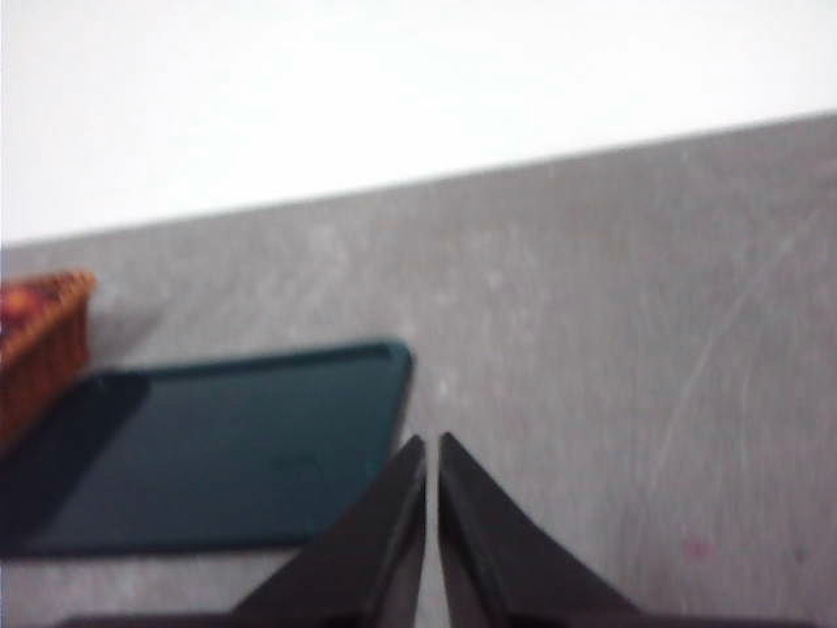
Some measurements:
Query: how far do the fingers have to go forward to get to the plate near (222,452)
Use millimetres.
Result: Around 193 mm.
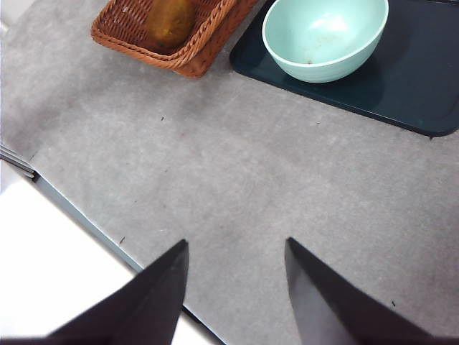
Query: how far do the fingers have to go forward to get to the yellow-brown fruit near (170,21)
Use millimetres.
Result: Around 354 mm.
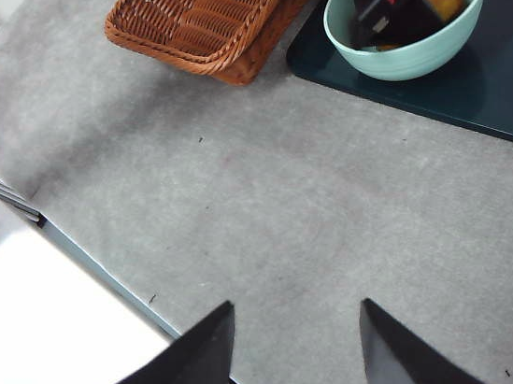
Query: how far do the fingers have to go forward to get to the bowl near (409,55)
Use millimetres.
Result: Around 199 mm.
